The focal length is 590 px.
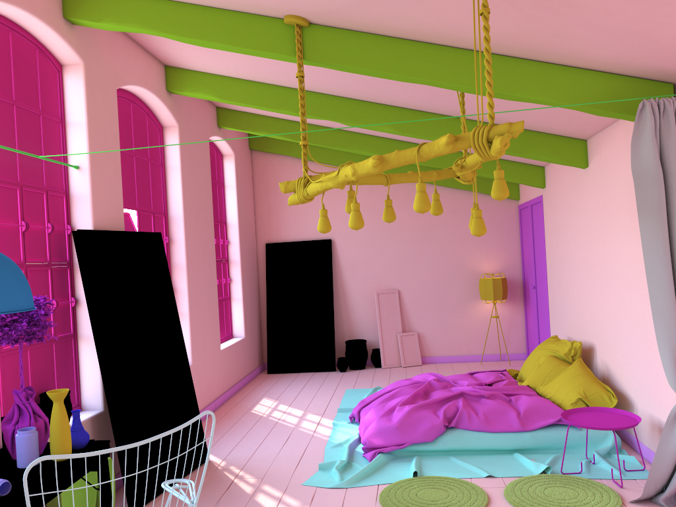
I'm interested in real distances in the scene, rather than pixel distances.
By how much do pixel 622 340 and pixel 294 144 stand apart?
249 inches

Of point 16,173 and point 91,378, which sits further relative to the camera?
point 91,378

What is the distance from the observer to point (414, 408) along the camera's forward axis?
551 centimetres

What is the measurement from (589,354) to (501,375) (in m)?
0.98

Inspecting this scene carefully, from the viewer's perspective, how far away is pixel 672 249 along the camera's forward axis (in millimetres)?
3873

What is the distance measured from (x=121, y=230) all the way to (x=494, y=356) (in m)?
6.67

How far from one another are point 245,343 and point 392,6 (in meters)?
6.45

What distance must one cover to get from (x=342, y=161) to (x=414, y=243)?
1847mm

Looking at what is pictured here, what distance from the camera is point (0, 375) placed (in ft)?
13.0

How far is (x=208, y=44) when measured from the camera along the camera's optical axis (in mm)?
4497

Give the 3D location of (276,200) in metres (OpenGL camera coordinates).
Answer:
(-1.06, 1.04, -10.19)

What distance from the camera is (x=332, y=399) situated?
7.77m

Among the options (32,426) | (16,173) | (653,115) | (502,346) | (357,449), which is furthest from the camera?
(502,346)

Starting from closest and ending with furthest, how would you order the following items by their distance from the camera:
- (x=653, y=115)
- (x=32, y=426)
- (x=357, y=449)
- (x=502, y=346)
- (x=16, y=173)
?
(x=32, y=426) → (x=653, y=115) → (x=16, y=173) → (x=357, y=449) → (x=502, y=346)

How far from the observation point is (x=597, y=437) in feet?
17.1

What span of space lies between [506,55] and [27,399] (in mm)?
3846

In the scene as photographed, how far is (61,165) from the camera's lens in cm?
481

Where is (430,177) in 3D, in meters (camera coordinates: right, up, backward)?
(0.70, 0.63, -4.46)

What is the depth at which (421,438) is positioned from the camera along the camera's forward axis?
532 cm

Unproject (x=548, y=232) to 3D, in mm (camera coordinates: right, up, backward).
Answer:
(2831, 380, -7881)

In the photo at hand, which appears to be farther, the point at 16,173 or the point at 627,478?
the point at 627,478

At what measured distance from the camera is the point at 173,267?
6.91 meters

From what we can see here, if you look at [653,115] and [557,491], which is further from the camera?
[557,491]
